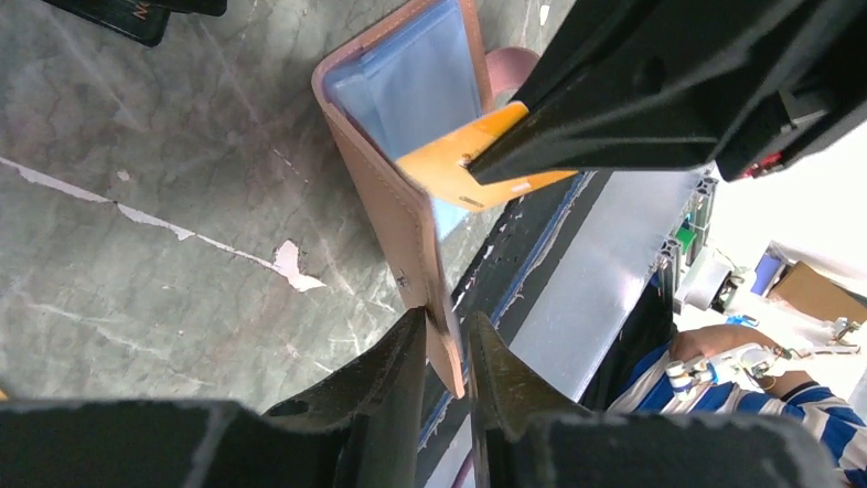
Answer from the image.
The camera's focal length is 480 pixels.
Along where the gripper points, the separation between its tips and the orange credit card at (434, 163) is 0.05 meters.
